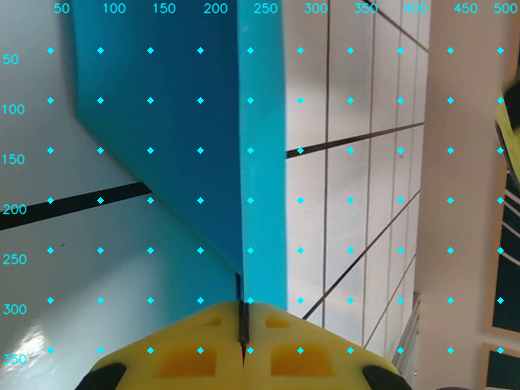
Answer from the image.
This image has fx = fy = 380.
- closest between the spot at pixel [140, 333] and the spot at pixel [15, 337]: the spot at pixel [15, 337]
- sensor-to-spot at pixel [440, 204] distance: 25.9 in
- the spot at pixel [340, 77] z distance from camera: 9.7 in
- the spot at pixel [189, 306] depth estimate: 5.3 in
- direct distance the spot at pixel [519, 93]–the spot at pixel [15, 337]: 7.3 in
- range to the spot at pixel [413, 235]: 22.5 in
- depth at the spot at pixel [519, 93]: 6.0 in
